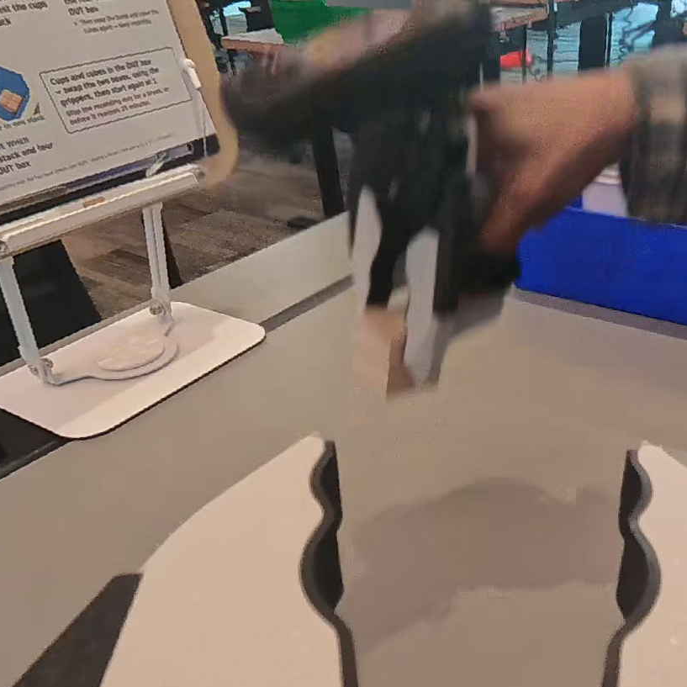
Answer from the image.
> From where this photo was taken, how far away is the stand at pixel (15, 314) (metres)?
0.664 metres
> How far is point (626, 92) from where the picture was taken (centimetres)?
34.4 centimetres
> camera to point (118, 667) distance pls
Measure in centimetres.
7.7 centimetres
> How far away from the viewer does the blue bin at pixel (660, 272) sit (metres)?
0.652 metres
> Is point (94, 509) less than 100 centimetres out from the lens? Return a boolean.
True
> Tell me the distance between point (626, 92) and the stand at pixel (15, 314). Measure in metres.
0.526 metres
